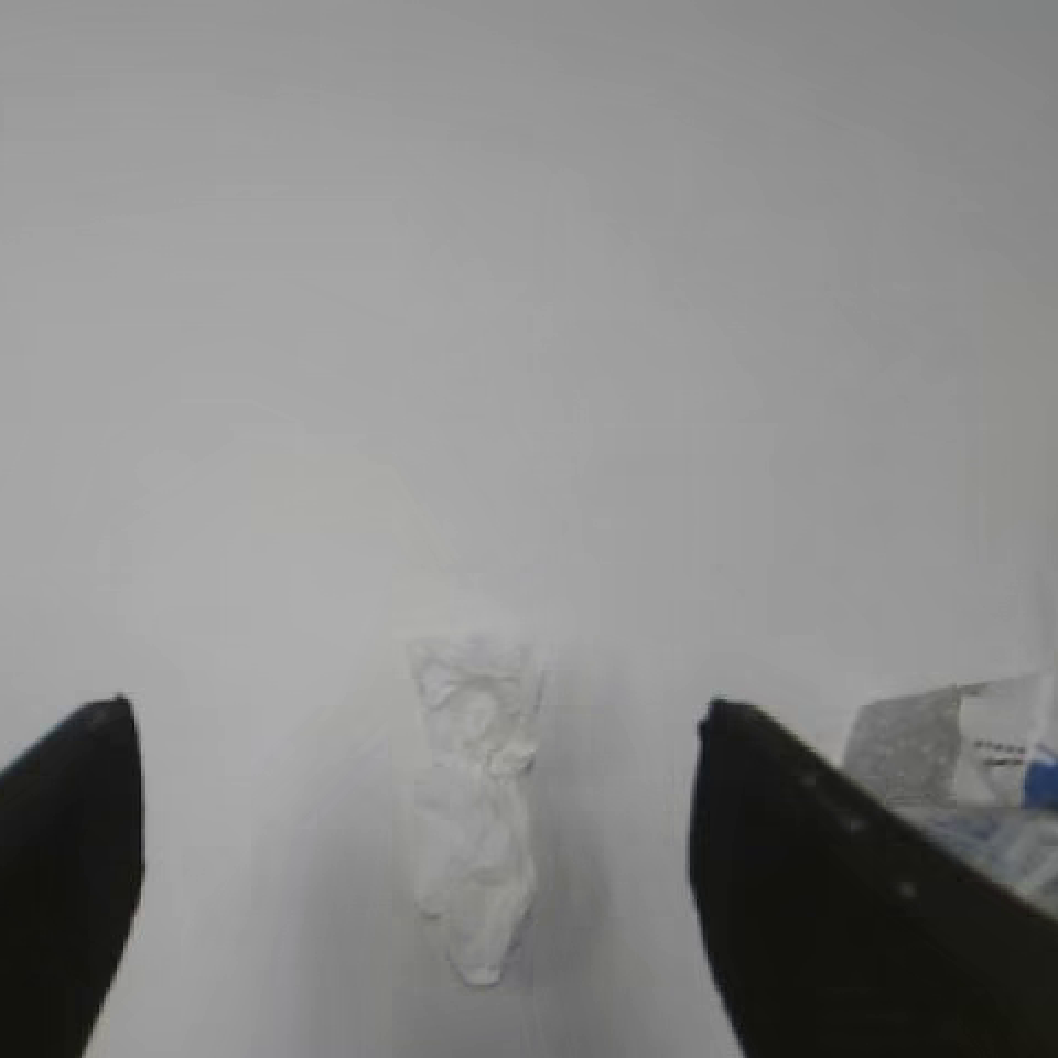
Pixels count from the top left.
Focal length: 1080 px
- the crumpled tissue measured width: 3.7 centimetres
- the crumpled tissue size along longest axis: 10.5 centimetres
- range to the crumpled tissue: 33.7 centimetres
